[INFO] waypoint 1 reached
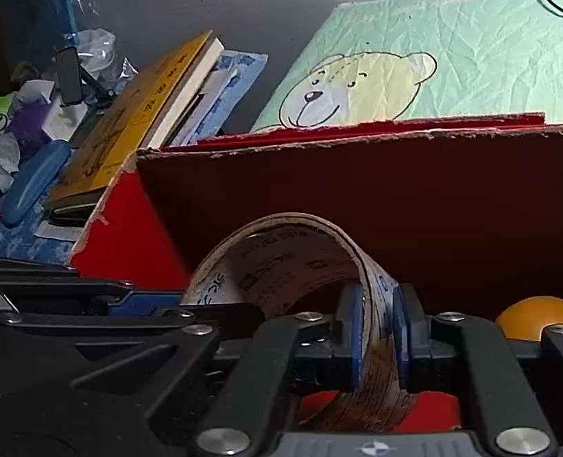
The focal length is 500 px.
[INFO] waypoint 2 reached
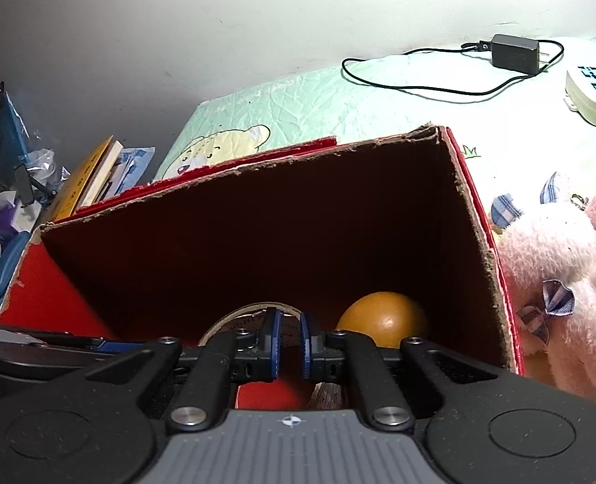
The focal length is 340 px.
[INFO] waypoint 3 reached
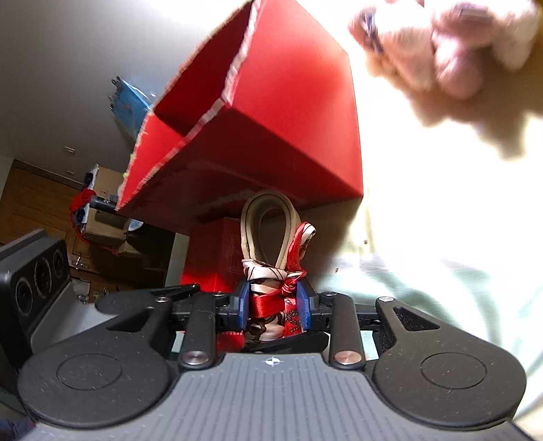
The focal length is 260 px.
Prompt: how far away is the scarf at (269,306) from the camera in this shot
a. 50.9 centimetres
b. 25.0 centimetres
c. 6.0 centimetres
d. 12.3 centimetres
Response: d

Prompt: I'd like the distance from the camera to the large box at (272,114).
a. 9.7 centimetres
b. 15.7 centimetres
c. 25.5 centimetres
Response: b

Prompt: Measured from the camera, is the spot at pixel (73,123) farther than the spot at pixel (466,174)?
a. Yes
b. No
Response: a

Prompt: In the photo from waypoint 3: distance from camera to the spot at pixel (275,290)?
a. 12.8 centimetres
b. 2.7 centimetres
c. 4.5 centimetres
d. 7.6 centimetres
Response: a

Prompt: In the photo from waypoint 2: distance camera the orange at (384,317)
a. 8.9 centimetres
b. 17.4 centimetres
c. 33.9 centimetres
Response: b

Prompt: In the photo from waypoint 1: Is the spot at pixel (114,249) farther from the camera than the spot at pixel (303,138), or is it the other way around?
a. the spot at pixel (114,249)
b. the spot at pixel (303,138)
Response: a

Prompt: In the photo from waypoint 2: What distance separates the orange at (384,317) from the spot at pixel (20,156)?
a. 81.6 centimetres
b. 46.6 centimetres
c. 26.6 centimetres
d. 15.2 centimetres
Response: a

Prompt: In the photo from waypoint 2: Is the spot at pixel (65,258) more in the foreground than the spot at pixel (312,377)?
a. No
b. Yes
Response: a

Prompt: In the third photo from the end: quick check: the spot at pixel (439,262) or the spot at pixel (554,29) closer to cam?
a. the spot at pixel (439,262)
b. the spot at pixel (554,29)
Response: a

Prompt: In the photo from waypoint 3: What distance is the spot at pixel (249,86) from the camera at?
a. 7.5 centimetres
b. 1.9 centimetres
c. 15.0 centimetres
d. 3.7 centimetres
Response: c

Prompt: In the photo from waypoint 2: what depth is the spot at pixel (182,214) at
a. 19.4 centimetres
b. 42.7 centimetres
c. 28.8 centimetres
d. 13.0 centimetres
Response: a

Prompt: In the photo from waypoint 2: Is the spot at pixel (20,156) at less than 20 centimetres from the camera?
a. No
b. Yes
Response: a

